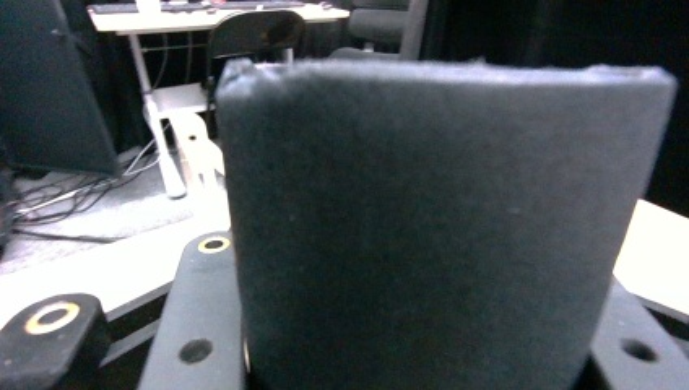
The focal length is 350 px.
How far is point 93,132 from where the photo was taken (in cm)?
140.7

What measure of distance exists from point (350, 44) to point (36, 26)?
159.3 cm

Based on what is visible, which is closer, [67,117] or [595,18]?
[595,18]

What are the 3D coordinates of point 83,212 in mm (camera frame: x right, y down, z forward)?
(-1116, 72, 1496)

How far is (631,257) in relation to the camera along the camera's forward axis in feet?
1.314

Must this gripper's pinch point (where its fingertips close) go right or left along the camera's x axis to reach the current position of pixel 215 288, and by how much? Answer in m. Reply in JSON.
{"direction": "left", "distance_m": 0.035}

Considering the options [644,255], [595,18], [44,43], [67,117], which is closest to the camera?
[644,255]

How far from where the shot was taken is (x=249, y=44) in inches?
59.84

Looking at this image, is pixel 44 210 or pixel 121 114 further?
pixel 121 114

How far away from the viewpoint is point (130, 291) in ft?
1.112

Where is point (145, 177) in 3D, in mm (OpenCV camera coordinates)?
(-998, -87, 1761)

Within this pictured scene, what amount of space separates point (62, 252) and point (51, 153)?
1.632 ft

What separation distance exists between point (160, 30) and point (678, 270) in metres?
1.464

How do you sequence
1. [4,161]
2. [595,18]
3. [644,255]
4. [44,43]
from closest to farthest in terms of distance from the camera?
[644,255]
[595,18]
[44,43]
[4,161]

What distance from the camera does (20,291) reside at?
13.17 inches

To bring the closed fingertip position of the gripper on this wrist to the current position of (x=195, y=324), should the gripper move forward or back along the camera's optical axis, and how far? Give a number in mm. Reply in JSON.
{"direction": "back", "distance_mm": 52}

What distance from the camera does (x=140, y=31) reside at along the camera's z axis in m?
1.184

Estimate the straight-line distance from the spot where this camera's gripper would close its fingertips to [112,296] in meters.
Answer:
0.334

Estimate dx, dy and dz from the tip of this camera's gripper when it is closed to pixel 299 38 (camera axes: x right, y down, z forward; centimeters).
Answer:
(-21.5, -72.5, 150.6)

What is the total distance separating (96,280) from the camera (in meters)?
0.349

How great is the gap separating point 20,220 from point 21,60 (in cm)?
62.2

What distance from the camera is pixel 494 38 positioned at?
4.235 ft

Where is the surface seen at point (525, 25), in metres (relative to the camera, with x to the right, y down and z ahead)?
(0.618, -0.580, 1.193)

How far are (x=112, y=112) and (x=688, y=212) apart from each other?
7.030ft

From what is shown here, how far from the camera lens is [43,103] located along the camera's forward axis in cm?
135.7

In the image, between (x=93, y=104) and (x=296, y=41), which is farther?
(x=296, y=41)

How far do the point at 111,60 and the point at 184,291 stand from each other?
1.904 meters
